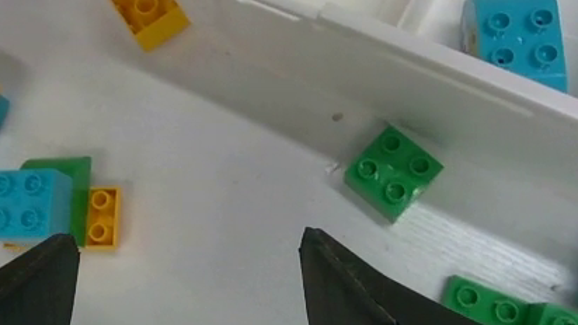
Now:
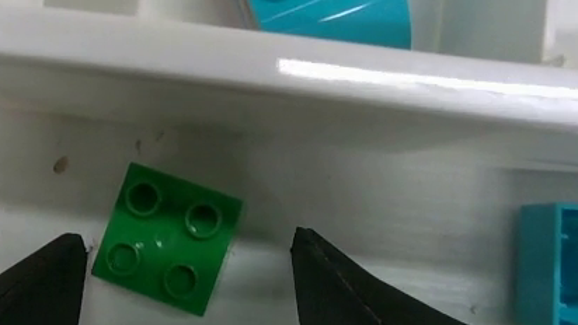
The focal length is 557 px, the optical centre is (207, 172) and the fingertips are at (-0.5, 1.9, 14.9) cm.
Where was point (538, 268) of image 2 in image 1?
out of view
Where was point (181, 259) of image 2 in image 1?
[400, 181]
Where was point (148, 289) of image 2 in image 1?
[375, 189]
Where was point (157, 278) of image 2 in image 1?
[383, 185]
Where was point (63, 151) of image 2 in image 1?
[342, 110]
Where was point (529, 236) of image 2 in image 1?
out of view
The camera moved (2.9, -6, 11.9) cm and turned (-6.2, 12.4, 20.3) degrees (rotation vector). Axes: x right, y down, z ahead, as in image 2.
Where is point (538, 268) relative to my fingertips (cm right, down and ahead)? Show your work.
In image 1: out of view, so can't triangulate
Estimated depth ≈ 13.5 cm
Right of the camera = (x - centre x) * depth / focal length = (538 - 207) * 13.5 / 557 = 8.0 cm
Down from the camera = (y - centre y) * depth / focal length = (268 - 172) * 13.5 / 557 = 2.3 cm
Offset = (right, down, depth) - fingertips = (8.0, 2.3, 13.5) - (-0.5, 1.9, 14.9) = (8.5, 0.4, -1.4) cm
Would closing now pinch that exact spot? no
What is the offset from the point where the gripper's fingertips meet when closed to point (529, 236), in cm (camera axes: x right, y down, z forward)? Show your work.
In image 1: out of view, so can't triangulate
Estimated depth ≈ 14.0 cm
Right of the camera = (x - centre x) * depth / focal length = (529 - 207) * 14.0 / 557 = 8.1 cm
Down from the camera = (y - centre y) * depth / focal length = (236 - 172) * 14.0 / 557 = 1.6 cm
Offset = (right, down, depth) - fingertips = (8.1, 1.6, 14.0) - (-0.5, 1.9, 14.9) = (8.6, -0.3, -0.9) cm
Would closing now pinch that exact spot? no
